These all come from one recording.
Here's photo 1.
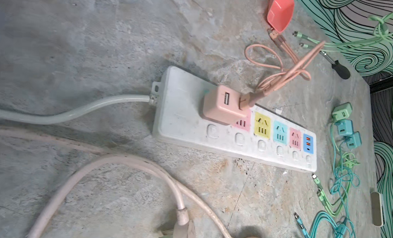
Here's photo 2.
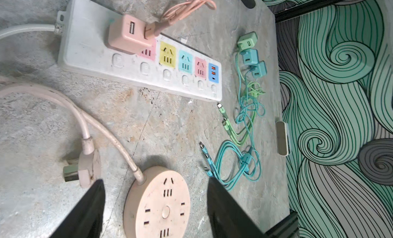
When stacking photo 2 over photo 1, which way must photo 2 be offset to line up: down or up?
down
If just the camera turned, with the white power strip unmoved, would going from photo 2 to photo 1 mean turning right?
no
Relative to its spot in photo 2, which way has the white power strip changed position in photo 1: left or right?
right
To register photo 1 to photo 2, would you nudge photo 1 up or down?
up
